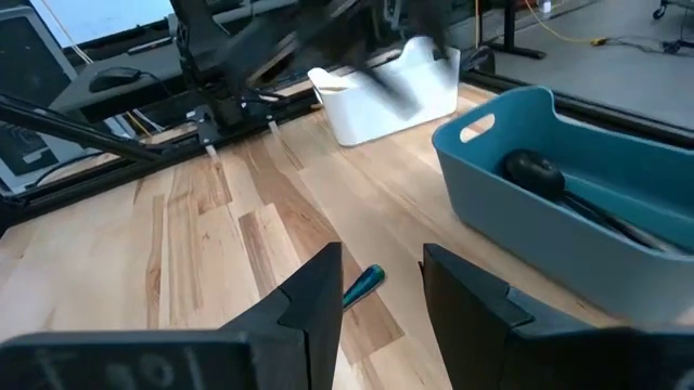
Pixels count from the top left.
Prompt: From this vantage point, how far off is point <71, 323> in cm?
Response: approx. 32.2 centimeters

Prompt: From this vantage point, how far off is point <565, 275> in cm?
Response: approx. 23.5 centimeters

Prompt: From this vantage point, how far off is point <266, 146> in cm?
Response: approx. 54.3 centimeters

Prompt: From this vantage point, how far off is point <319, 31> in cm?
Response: approx. 20.6 centimeters

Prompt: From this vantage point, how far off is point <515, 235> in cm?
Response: approx. 25.7 centimeters

